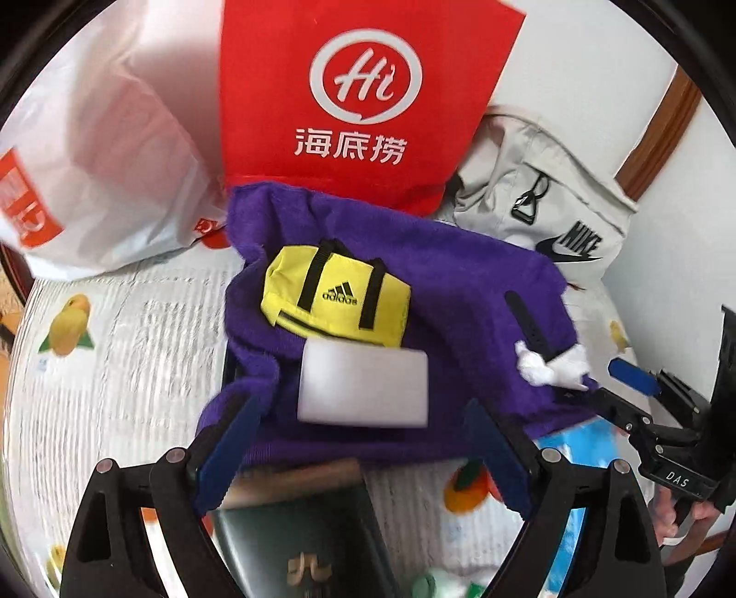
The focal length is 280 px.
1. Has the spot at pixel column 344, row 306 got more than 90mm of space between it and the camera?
yes
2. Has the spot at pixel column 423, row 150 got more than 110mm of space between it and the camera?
yes
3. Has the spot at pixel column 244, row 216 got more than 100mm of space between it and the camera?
yes
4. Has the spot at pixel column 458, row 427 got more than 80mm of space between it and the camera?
yes
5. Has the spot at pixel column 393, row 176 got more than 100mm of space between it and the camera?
yes
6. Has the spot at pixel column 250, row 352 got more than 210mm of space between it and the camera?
no
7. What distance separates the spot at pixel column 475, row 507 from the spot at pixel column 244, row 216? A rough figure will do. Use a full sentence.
As the crow flies, the spot at pixel column 475, row 507 to the spot at pixel column 244, row 216 is 303mm.
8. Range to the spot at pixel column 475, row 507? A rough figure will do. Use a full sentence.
The camera is separated from the spot at pixel column 475, row 507 by 174mm.
